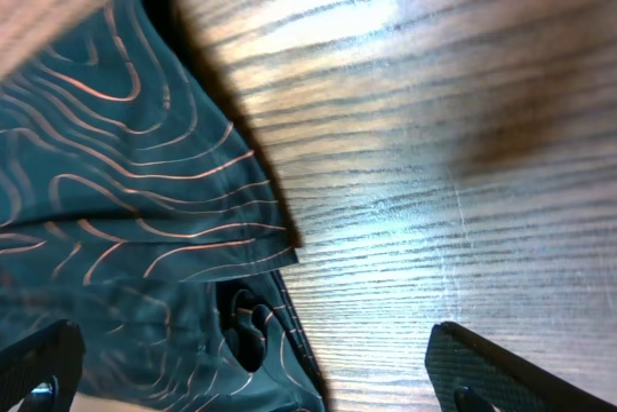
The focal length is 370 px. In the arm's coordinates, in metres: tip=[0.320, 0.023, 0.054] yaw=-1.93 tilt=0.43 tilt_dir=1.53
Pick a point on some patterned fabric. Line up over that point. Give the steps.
Patterned fabric: pixel (87, 207)
Where the gripper would land: (319, 218)
Gap right in the picture ≈ -0.119 m
Gap up in the picture ≈ -0.022 m (measured in the arm's xy plane; from this camera angle, the point appears above the landing spot)
Picture right, in the arm's axes = (cos(yaw), sin(yaw)) = (cos(-1.93), sin(-1.93)) = (-0.352, -0.936)
Picture up, in the arm's axes = (-sin(yaw), cos(yaw)) = (0.936, -0.352)
Move = gap right × picture right + gap up × picture up = -0.119 × (-0.352, -0.936) + (-0.022) × (0.936, -0.352) = (0.021, 0.119) m
Goal = tip + move = (0.320, 0.023) + (0.021, 0.119) = (0.341, 0.142) m
Length of the move = √(0.021² + 0.119²) = 0.121 m
Lined up already (within 0.02 m)? 0.121 ≥ 0.02, so no
